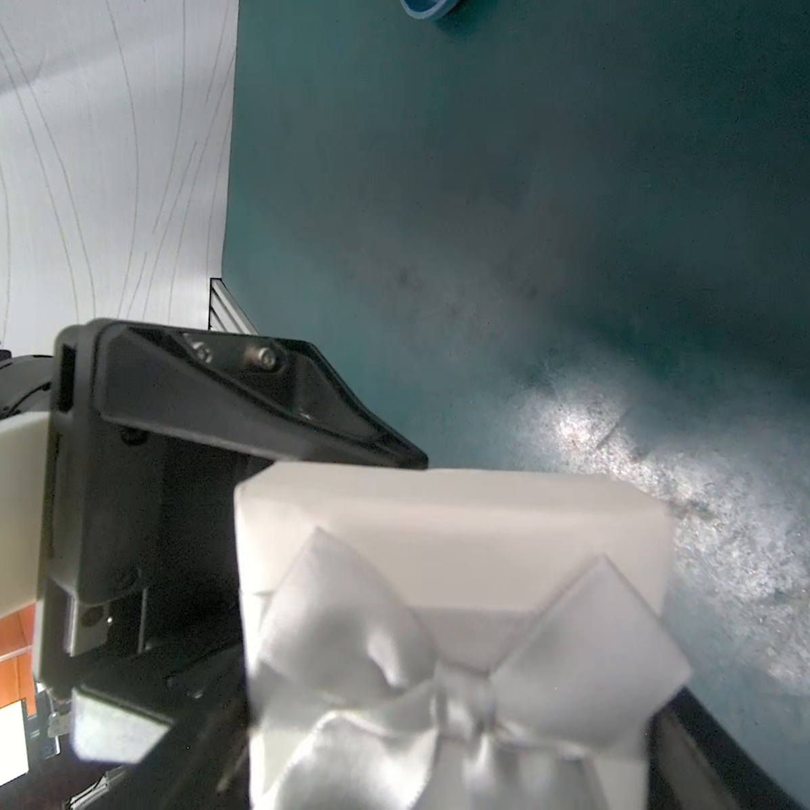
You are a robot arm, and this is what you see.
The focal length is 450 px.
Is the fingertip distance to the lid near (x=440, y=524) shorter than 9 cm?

Yes

